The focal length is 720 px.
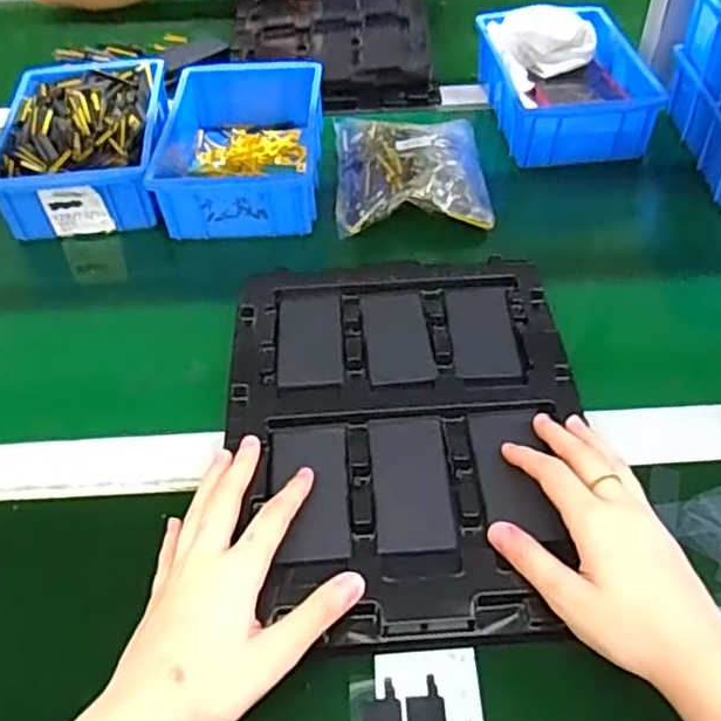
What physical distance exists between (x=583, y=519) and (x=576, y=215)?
17.40 inches

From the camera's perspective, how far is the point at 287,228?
2.018 feet

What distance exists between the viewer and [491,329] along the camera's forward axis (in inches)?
19.85

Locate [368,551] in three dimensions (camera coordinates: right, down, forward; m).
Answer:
(0.004, 0.104, 0.395)

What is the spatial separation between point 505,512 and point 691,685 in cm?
12.1

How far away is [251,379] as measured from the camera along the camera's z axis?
48.0 cm

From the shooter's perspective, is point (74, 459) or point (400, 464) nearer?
point (400, 464)

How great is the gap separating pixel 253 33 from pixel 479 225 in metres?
0.43

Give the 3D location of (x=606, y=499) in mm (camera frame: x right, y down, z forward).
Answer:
(127, 71, 372)

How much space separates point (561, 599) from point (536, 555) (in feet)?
0.08

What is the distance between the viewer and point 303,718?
36.2cm

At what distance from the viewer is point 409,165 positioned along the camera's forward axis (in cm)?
61.4

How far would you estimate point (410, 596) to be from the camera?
1.238 ft

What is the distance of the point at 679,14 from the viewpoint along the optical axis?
0.69 m

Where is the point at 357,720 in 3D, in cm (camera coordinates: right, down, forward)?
(-0.1, 17.7, 36.1)

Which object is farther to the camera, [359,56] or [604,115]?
[359,56]

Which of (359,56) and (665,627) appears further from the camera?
(359,56)

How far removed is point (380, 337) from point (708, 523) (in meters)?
0.23

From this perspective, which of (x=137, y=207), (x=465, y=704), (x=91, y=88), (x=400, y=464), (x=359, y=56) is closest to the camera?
(x=465, y=704)

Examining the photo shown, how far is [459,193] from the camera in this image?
595mm

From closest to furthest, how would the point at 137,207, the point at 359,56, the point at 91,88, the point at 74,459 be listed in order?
the point at 74,459
the point at 137,207
the point at 91,88
the point at 359,56

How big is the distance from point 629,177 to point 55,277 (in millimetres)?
552

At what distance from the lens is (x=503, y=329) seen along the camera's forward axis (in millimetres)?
503
